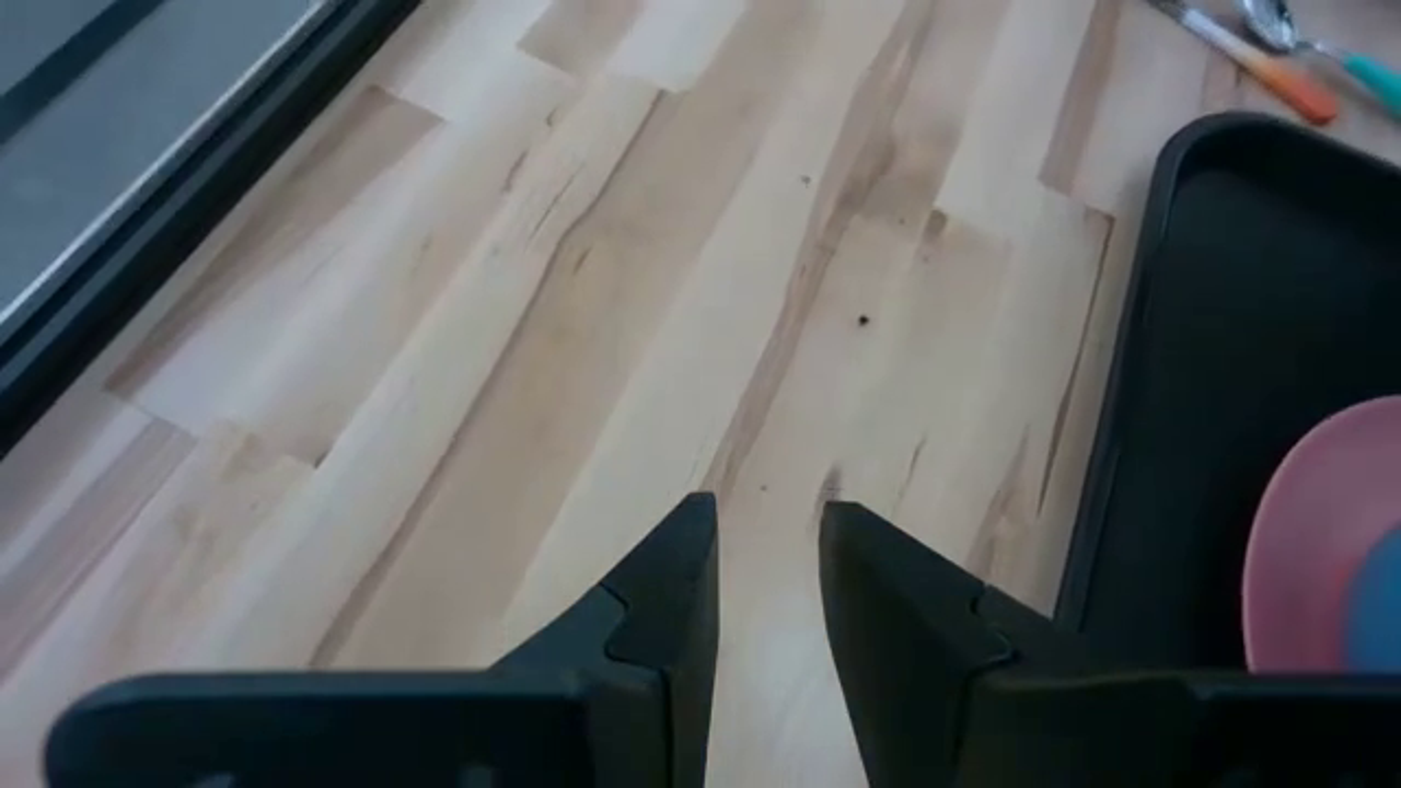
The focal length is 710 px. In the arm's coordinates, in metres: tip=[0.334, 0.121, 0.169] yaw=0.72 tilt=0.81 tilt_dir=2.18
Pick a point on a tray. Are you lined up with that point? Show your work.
Tray: pixel (1261, 314)
Going straight down, the gripper lands at: (685, 657)
Offset right in the image ≈ 0.281 m
Offset up in the image ≈ 0.159 m
Image right, in the arm's axes = (cos(yaw), sin(yaw)) = (cos(0.72), sin(0.72)) = (0.752, 0.659)
Image up, in the arm's axes = (-sin(yaw), cos(yaw)) = (-0.659, 0.752)
Move = offset right × image right + offset up × image up = 0.281 × (0.752, 0.659) + 0.159 × (-0.659, 0.752) = (0.107, 0.305) m
New position = tip + move = (0.334, 0.121) + (0.107, 0.305) = (0.441, 0.426) m
Distance to move = √(0.107² + 0.305²) = 0.323 m
Lined up (within 0.02 m)? 0.323 ≥ 0.02, so no
